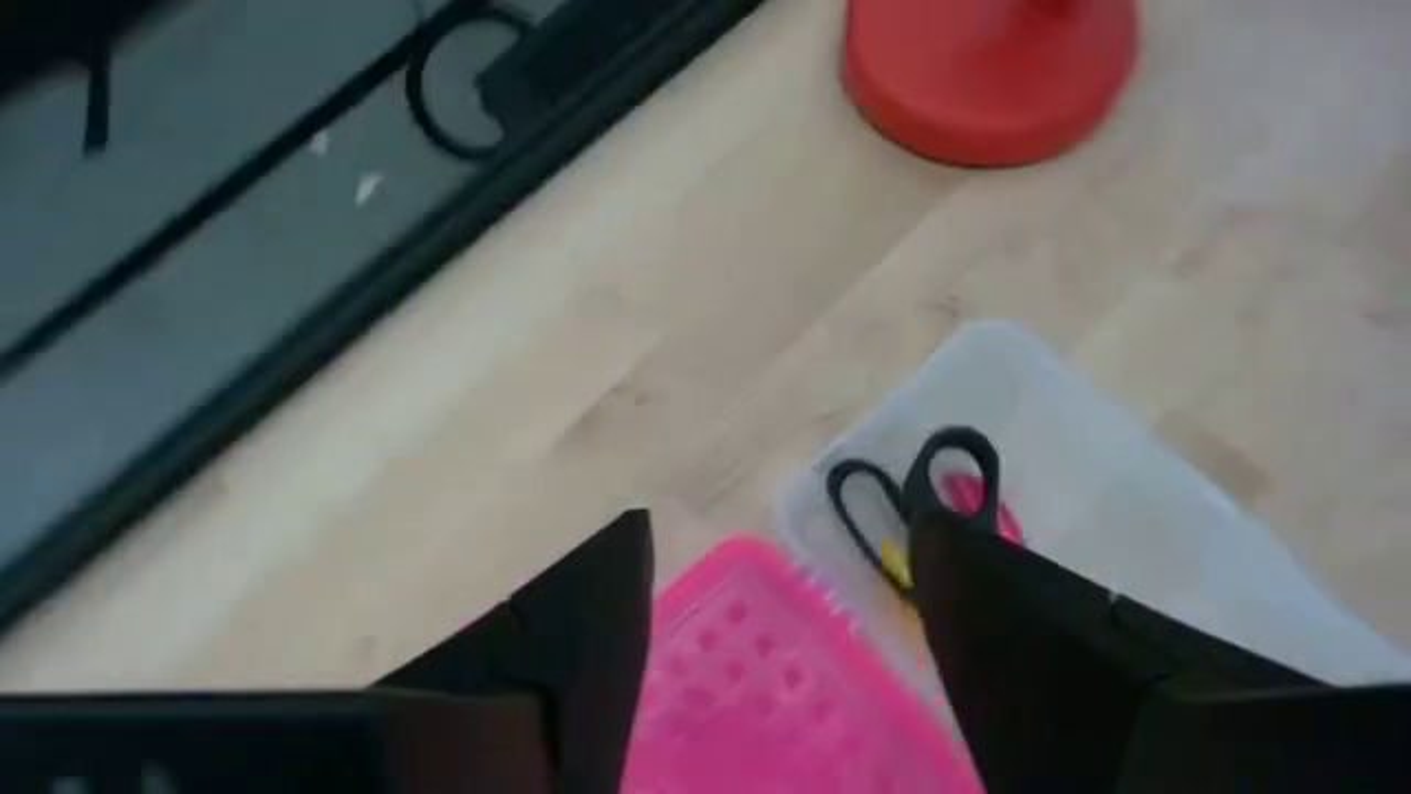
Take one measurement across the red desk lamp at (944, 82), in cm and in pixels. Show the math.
True size ~ 13.0 cm
Edge pixels: (845, 82), (1123, 82)
Apparent size = 1123 - 845 = 278 px
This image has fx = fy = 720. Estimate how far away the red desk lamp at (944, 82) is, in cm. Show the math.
Distance = focal length * true size / apparent size = 720 * 13.0 / 278 = 33.7 cm
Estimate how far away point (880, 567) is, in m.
0.297
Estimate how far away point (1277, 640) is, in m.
0.279
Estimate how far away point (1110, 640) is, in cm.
6.4
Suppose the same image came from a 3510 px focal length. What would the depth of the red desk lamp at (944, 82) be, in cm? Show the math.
Distance = focal length * true size / apparent size = 3510 * 13.0 / 278 = 164.1 cm
